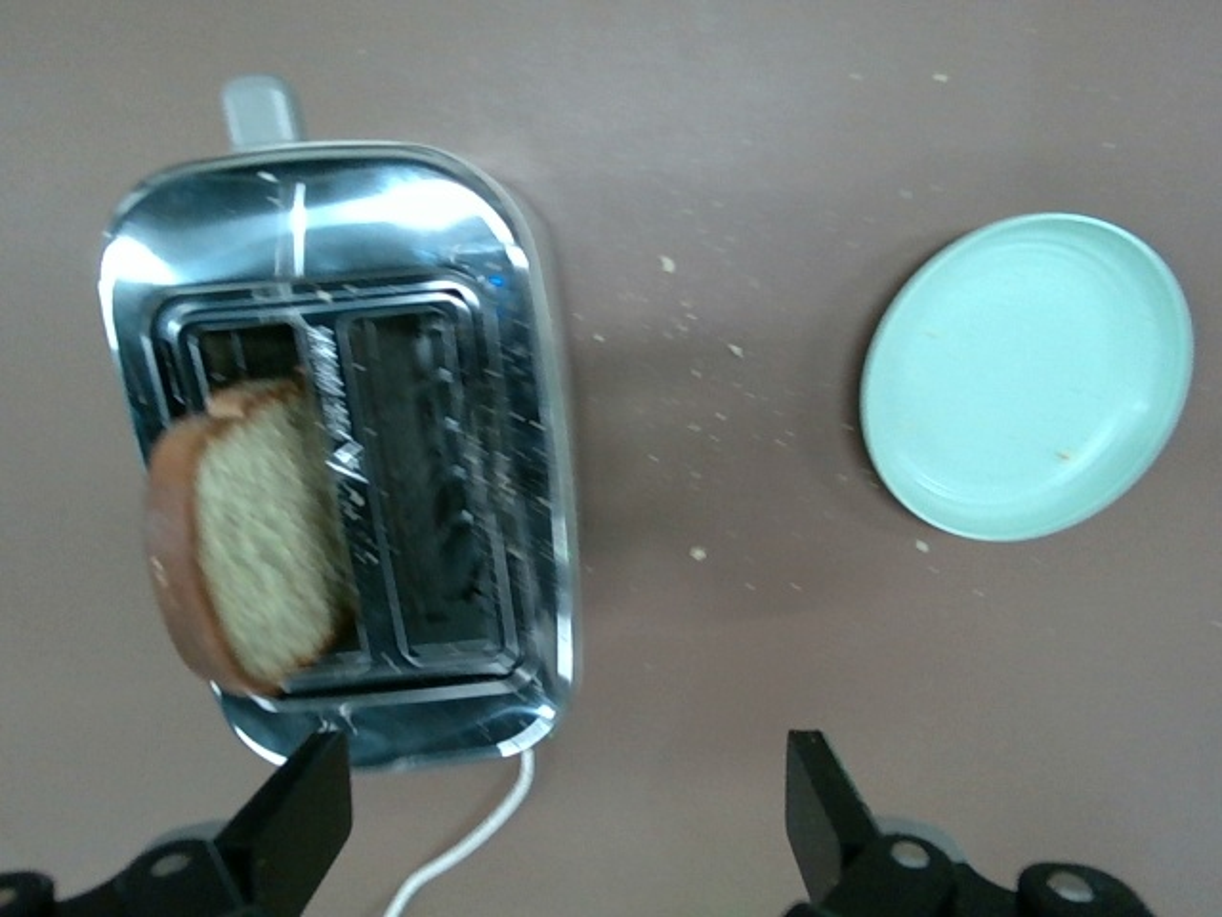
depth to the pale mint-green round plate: 46.1 cm
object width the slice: 6.9 cm
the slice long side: 10.7 cm
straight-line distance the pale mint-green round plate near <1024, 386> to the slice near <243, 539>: 44.3 cm
